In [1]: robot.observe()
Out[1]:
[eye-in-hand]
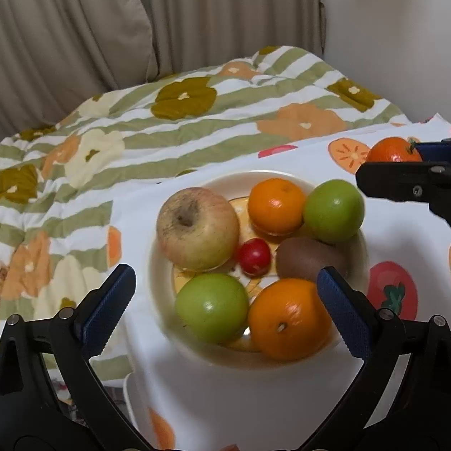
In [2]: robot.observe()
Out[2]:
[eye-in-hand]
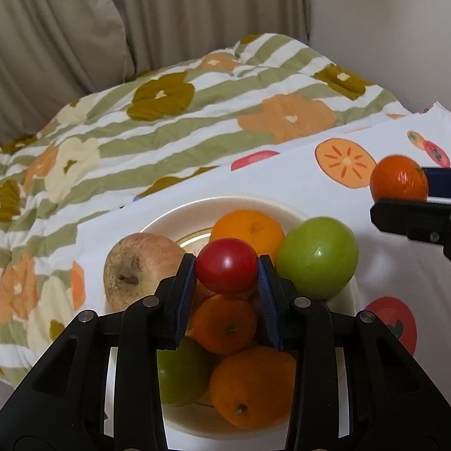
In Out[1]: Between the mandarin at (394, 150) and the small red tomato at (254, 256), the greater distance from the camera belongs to the small red tomato.
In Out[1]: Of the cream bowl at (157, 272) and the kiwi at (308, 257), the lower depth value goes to the kiwi.
